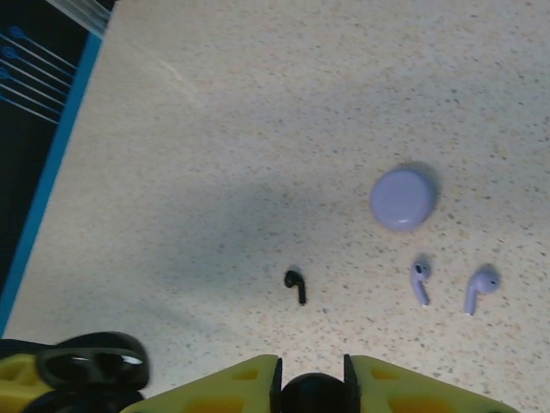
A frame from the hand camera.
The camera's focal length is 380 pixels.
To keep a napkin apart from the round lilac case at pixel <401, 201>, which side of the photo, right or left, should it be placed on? left
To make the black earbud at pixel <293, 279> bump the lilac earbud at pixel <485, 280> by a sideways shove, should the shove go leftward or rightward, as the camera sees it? rightward
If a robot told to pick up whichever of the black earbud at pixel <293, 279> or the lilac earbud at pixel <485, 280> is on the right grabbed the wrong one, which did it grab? the black earbud
